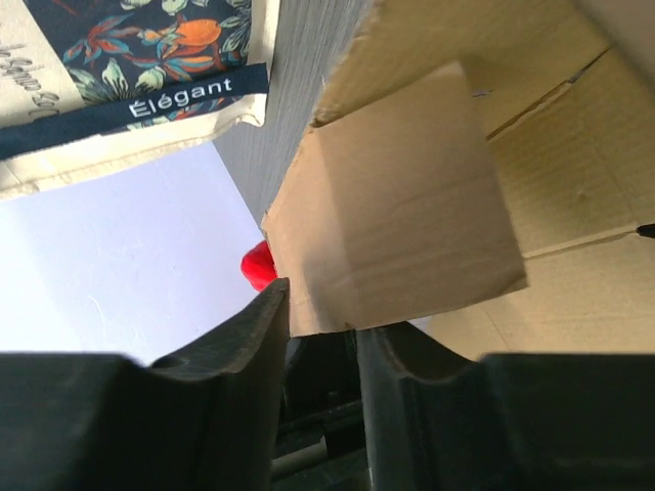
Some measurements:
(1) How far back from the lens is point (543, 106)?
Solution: 15.7 centimetres
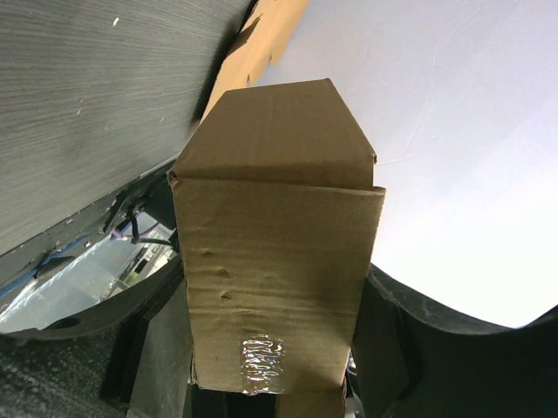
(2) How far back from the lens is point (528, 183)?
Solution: 73.2 centimetres
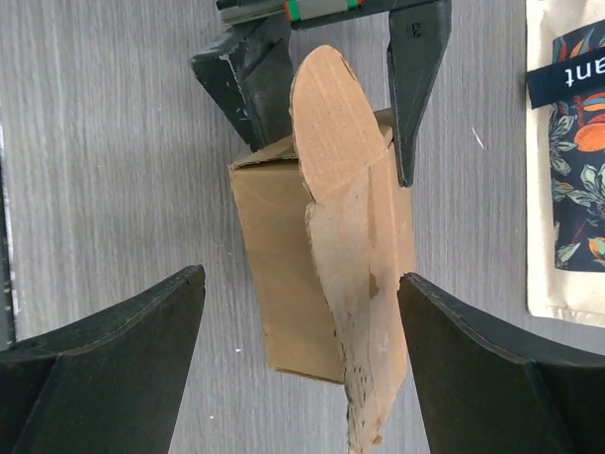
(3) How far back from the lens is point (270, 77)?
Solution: 19.6 centimetres
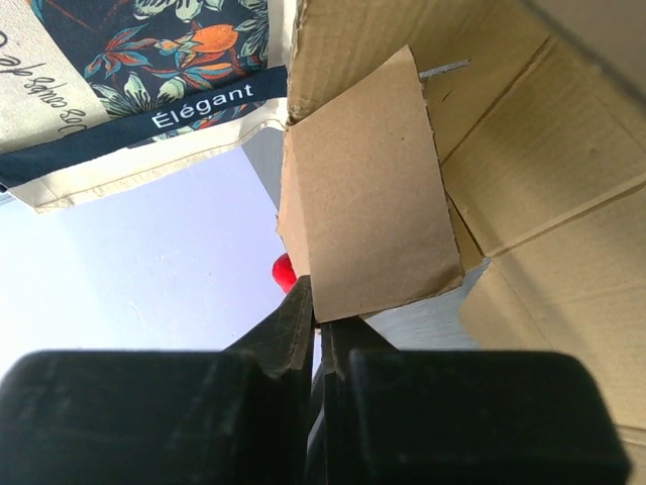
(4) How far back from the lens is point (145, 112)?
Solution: 30.4 centimetres
